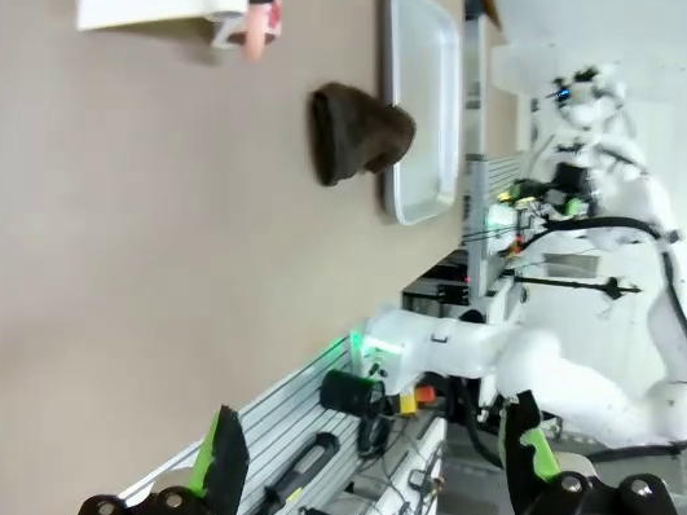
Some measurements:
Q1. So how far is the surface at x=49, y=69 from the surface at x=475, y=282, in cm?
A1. ~200 centimetres

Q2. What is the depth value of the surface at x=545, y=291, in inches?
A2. ~141 inches

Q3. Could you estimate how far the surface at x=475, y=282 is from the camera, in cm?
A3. ~206 centimetres

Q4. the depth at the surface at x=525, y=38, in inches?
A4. ~130 inches

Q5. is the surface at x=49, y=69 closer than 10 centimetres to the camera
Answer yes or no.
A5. No

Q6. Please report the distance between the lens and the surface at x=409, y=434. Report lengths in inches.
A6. ~45 inches

